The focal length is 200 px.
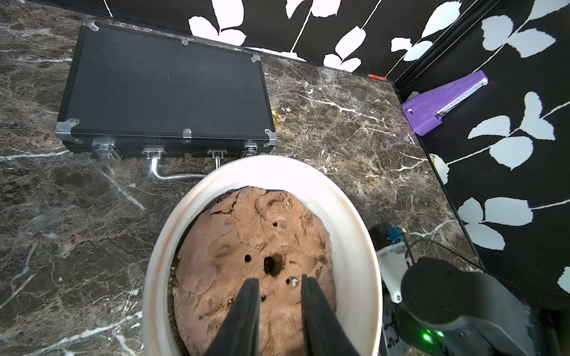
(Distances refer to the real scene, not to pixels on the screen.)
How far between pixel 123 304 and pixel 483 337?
1.166 ft

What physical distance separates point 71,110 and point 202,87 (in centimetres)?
17.3

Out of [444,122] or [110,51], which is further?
[444,122]

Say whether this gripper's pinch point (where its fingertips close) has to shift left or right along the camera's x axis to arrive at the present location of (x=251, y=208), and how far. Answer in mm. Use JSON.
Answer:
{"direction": "left", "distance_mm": 33}

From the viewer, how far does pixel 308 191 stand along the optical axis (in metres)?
0.236

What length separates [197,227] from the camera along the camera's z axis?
0.667 ft

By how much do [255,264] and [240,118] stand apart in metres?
0.232

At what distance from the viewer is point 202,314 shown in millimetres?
180

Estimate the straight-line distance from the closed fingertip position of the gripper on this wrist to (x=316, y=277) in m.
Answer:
0.151

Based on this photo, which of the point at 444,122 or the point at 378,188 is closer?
the point at 378,188

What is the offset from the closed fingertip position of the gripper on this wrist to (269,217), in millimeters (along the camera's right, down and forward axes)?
(-13, -2, 135)

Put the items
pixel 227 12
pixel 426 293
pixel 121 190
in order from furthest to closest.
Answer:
1. pixel 227 12
2. pixel 121 190
3. pixel 426 293

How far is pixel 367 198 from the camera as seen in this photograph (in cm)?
46.4

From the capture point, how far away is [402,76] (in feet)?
2.458

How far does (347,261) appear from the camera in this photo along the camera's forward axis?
0.722 ft

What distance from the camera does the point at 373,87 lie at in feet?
2.197

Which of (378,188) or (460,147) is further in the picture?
(460,147)

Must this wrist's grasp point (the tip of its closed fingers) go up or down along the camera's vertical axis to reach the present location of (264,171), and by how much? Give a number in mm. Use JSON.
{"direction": "up", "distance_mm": 52}

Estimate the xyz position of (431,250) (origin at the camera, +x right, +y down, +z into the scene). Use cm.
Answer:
(35.9, 17.2, 47.2)

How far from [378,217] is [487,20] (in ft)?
2.010

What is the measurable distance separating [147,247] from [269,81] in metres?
0.417

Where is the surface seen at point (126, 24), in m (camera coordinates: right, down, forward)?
(-0.323, -0.293, 0.420)

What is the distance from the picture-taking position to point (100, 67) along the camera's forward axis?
0.294 meters

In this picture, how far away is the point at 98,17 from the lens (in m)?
0.399

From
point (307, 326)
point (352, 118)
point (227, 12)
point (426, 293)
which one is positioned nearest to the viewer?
point (307, 326)

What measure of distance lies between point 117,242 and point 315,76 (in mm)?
570

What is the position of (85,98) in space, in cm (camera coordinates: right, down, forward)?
(-26.2, -9.3, 26.9)
